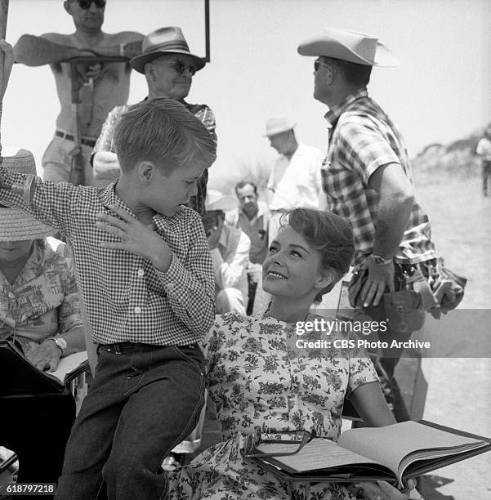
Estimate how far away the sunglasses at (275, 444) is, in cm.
195.4
